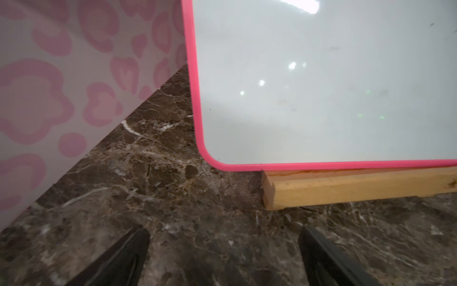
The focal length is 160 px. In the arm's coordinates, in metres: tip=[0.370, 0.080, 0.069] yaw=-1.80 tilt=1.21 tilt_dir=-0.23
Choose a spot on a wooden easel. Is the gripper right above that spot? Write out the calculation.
Wooden easel: pixel (358, 188)
Where the gripper would land: (223, 252)
Error right in the image ≈ 0.094 m
Error up in the image ≈ 0.026 m
Image right, in the arm's axes = (cos(yaw), sin(yaw)) = (cos(-1.80), sin(-1.80)) = (-0.227, -0.974)
Image up, in the arm's axes = (-sin(yaw), cos(yaw)) = (0.974, -0.227)
Move = error right × image right + error up × image up = 0.094 × (-0.227, -0.974) + 0.026 × (0.974, -0.227) = (0.004, -0.097) m
Target = tip + move = (0.370, 0.080) + (0.004, -0.097) = (0.374, -0.017) m
Distance to move = √(0.004² + (-0.097)²) = 0.097 m
Lined up (within 0.02 m)? 0.097 ≥ 0.02, so no
